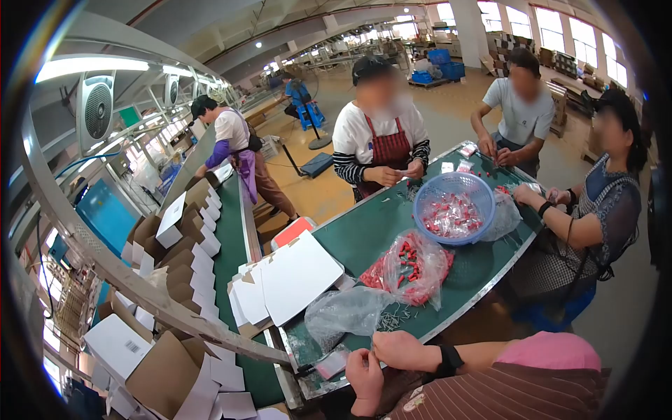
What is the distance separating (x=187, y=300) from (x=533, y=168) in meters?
1.874

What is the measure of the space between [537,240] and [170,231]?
1.642 m

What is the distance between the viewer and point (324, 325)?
56.2 centimetres

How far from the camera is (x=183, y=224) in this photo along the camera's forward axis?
971 mm

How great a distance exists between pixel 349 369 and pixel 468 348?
0.797ft

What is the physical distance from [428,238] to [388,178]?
0.287m

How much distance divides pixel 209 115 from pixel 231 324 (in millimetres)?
1455

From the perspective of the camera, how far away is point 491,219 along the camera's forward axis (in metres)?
0.534

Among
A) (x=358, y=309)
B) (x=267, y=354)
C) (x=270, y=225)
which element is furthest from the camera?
(x=270, y=225)

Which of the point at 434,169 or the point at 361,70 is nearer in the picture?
the point at 361,70

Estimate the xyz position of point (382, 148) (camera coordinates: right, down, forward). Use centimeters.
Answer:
(20.6, -30.8, 93.5)

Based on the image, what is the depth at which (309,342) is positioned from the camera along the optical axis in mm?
581

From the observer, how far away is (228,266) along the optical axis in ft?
3.174

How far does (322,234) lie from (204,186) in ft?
3.122

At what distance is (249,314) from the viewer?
0.653 m

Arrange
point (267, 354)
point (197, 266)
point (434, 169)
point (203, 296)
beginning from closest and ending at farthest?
point (267, 354) < point (203, 296) < point (197, 266) < point (434, 169)

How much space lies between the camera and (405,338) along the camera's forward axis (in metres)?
0.367

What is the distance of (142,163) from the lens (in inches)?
61.24

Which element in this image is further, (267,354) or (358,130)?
(358,130)

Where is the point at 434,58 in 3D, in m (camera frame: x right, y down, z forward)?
(2.505, -4.066, 4.022)

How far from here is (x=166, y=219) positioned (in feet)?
2.882

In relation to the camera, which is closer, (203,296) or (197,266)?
(203,296)

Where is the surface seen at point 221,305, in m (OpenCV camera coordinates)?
(-0.490, 0.376, 0.762)
